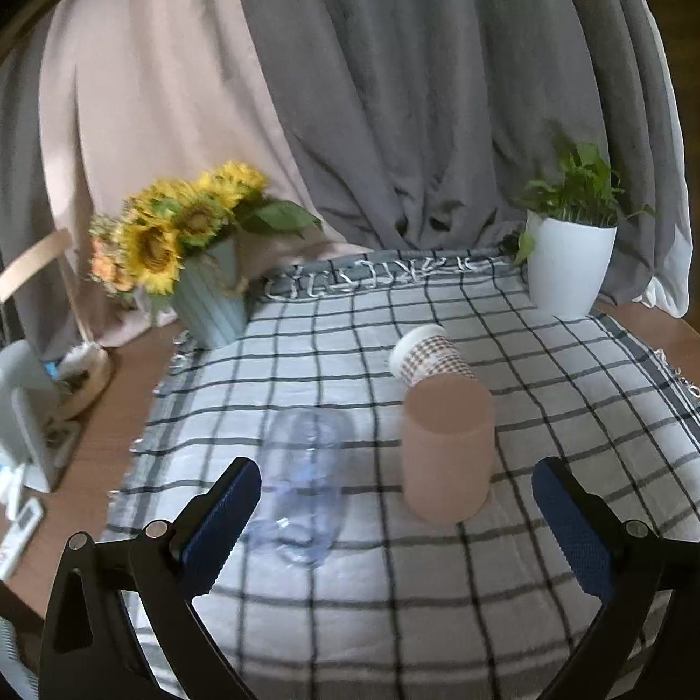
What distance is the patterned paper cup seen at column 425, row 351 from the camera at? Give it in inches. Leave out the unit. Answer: 12.6
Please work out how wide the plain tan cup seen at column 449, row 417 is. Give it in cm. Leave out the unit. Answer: 6.3
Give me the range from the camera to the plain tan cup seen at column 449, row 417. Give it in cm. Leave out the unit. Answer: 19.8
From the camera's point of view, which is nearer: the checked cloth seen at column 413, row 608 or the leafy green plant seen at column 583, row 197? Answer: checked cloth
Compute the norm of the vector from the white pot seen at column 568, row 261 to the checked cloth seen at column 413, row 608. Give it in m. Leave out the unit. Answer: 0.442
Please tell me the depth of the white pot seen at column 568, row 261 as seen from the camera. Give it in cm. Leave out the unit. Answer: 39.8
